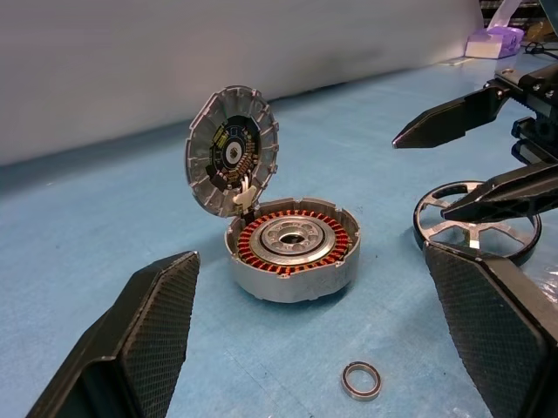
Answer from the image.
Q: Based on this photo, what's the distance between the surface at 223,180 and the spoked rotor located at 479,230?
A: 7.2 inches
Q: I want to know how far the surface at 234,219 is from the surface at 183,226.
A: 3.1 inches
Q: Kindly provide the distance between the surface at 367,193 and the surface at 160,239.
A: 8.1 inches
Q: How far does the camera sit from the surface at 223,180?
A: 9.4 inches
Q: The surface at 183,226 is it farther from camera than the spoked rotor located at 479,230?
A: Yes
Q: Tell me the distance between the camera and the surface at 234,219.
A: 10.1 inches
Q: closer one? the surface at 253,99 / the surface at 162,228
A: The surface at 253,99
